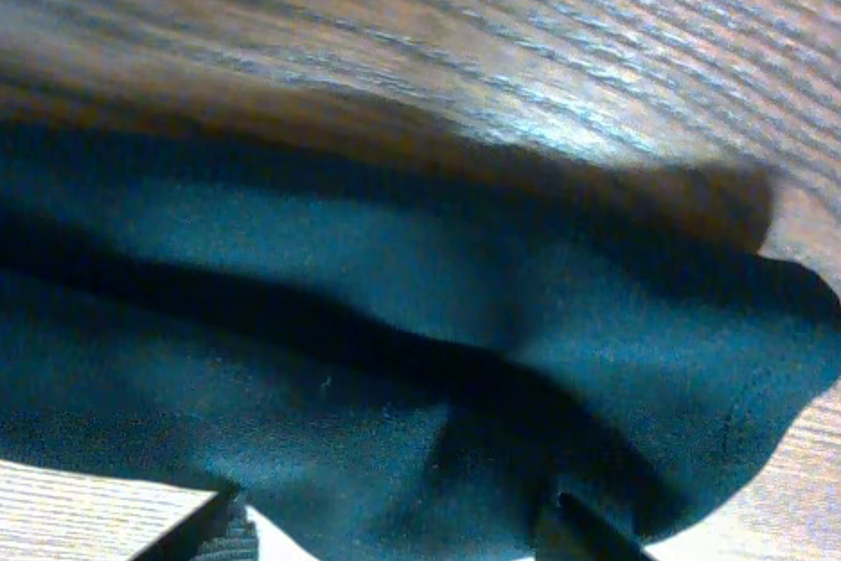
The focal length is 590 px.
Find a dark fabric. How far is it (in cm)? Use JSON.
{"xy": [392, 346], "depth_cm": 9.1}
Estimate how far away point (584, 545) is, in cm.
7.5
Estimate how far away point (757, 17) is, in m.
0.084
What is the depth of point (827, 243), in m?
0.108
